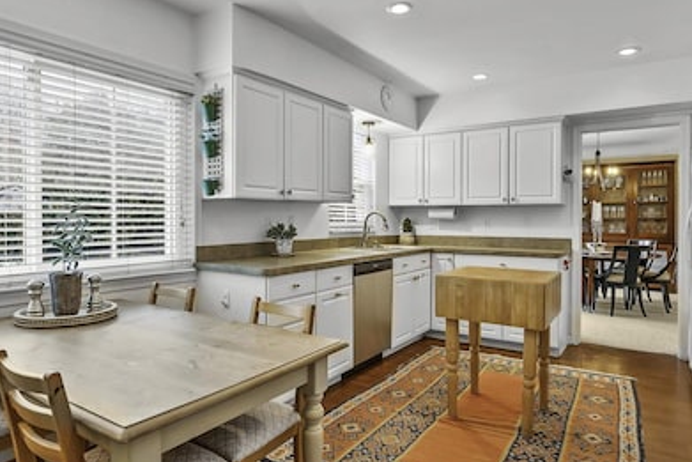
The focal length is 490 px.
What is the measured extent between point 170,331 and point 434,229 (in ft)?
13.2

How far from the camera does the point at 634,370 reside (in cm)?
407

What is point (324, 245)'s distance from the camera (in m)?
4.66

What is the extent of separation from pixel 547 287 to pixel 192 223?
228 cm

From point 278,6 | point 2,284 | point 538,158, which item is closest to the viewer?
point 2,284

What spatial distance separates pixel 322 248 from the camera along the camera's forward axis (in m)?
4.63

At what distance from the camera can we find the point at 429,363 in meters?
4.15

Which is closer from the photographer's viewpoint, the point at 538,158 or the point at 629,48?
the point at 629,48

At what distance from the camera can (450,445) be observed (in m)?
2.73

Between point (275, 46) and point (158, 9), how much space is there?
2.64 ft

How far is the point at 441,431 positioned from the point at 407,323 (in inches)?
68.6

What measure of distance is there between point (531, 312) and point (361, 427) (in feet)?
3.91

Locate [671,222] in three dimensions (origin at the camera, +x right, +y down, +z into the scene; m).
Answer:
(6.18, -0.19, 9.53)

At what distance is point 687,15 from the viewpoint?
3.24 m

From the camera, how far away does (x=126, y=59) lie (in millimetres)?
2825

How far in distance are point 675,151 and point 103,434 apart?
35.2ft

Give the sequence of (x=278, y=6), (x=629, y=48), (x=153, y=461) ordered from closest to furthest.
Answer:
(x=153, y=461), (x=278, y=6), (x=629, y=48)

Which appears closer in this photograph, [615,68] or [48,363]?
[48,363]

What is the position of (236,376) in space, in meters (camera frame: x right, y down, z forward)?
(-0.35, 0.45, 1.53)

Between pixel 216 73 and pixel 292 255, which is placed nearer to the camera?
pixel 216 73

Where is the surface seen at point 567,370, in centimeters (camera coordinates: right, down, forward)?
(176, 111, 402)

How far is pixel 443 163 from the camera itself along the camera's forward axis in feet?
17.1

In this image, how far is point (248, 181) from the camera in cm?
330
